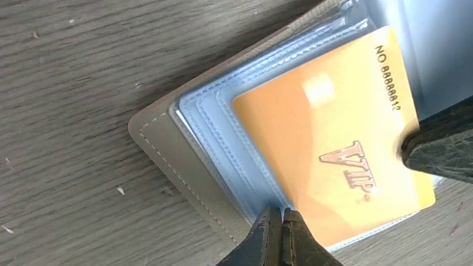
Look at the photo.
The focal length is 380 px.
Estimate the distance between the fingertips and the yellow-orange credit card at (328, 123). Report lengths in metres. 0.042 metres
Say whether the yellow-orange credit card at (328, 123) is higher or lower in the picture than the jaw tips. higher
